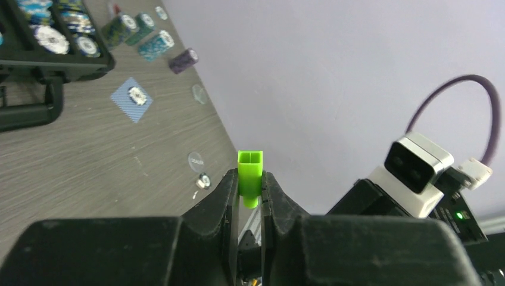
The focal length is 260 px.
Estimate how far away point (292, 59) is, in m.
0.727
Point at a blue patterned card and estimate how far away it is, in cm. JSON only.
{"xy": [134, 110], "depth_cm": 48.0}
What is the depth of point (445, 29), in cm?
61.8
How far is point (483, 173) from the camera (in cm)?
20.3
